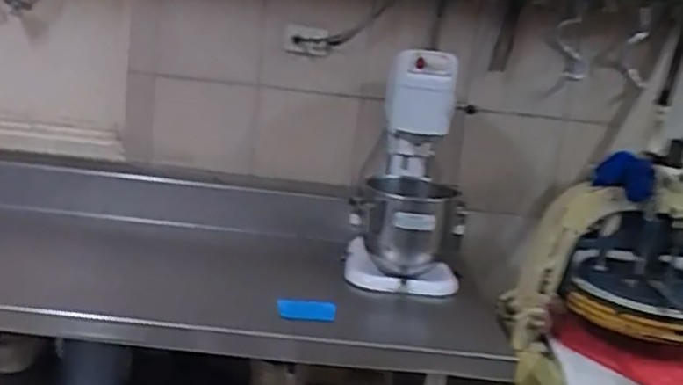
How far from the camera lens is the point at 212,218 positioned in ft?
6.05

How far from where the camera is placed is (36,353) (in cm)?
161.1

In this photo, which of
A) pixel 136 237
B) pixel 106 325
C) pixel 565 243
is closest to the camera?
pixel 106 325

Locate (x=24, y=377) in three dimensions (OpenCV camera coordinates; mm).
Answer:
(-755, 440, 1574)

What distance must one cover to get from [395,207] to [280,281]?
403 millimetres

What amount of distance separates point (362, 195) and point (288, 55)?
46.8 cm

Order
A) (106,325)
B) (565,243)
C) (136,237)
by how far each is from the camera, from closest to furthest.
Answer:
(106,325) < (565,243) < (136,237)

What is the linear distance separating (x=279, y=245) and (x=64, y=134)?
757 mm

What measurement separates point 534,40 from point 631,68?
26.2cm

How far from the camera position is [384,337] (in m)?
1.35

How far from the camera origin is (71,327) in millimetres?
1296

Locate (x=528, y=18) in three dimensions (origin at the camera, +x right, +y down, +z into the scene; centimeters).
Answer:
(41.7, -38.7, 147.7)

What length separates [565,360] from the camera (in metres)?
1.43

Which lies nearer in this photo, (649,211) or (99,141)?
(649,211)

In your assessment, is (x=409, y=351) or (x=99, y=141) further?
(x=99, y=141)

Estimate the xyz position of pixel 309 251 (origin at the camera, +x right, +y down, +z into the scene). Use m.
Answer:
(-0.088, 0.162, 1.813)

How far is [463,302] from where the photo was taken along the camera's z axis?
1.55m

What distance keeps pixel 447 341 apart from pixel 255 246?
65.4 centimetres

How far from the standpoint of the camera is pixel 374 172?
6.027 ft

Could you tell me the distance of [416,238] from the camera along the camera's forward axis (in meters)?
1.53

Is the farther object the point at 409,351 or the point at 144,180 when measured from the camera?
the point at 144,180

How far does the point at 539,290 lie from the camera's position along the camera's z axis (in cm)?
151.4

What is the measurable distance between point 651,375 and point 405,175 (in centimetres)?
72.8
